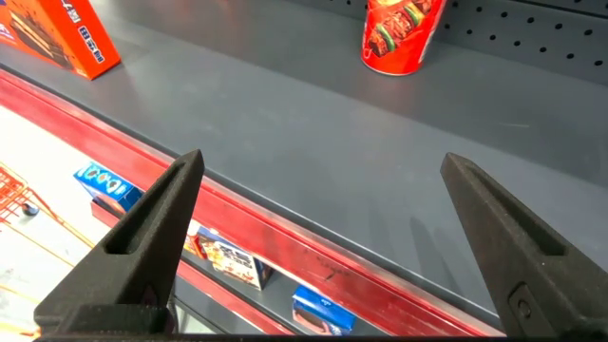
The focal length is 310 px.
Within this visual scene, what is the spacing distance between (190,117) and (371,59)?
197 millimetres

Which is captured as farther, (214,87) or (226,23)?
(226,23)

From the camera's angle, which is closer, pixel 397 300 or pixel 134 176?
pixel 397 300

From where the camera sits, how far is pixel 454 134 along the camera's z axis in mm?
289

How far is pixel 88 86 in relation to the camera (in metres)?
0.31

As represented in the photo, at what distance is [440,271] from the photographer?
0.21 meters

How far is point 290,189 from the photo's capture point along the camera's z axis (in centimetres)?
24.6

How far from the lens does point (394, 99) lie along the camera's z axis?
12.48 inches

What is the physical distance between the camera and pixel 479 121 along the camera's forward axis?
302 mm

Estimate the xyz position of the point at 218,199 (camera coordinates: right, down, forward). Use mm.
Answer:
(-66, 24, 244)

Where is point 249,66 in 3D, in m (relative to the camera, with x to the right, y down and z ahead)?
(-0.059, -0.112, 0.338)

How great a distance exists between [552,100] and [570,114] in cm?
2.3

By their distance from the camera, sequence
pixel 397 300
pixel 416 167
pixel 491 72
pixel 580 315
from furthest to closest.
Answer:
pixel 491 72, pixel 416 167, pixel 397 300, pixel 580 315

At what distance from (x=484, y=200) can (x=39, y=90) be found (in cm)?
40.0

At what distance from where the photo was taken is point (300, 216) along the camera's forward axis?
23.2 cm

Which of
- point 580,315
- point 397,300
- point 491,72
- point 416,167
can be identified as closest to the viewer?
point 580,315

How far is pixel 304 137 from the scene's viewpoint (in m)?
0.28

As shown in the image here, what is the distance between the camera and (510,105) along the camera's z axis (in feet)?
1.04

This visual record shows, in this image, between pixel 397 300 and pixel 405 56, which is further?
pixel 405 56

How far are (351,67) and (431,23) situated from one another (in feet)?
0.30

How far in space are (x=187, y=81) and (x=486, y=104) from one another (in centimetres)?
30.5

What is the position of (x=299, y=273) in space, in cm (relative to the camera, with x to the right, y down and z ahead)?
(-0.3, 7.8, 23.5)

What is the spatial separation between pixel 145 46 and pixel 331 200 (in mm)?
284
